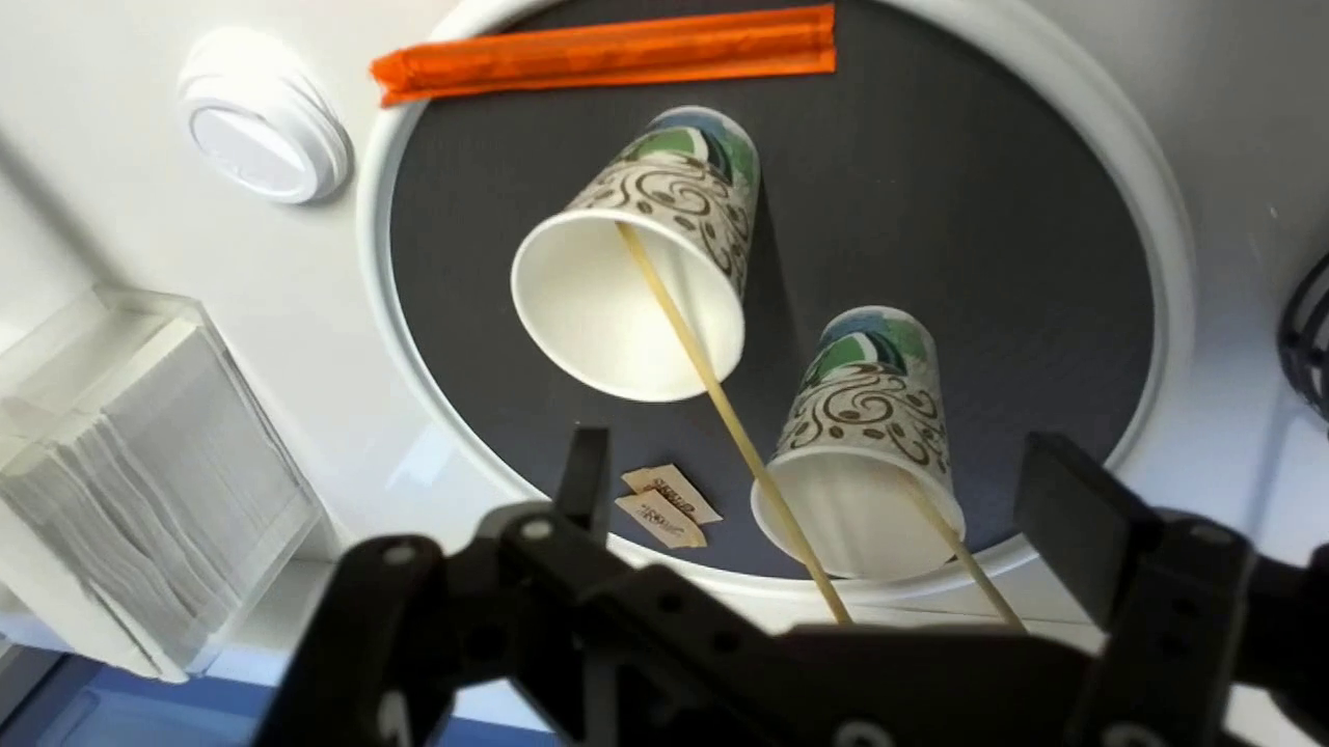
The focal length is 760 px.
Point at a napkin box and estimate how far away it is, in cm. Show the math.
Pixel: (155, 476)
Opposite edges: (34, 332), (219, 642)
Span in pixels = √((219 - 34)² + (642 - 332)²) = 361 px
Real span ≈ 28.6 cm
Depth = focal length · real span / span in pixels = 760 · 28.6 / 361 = 60.2 cm
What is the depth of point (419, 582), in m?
0.10
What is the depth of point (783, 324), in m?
0.41
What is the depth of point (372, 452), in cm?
64.4
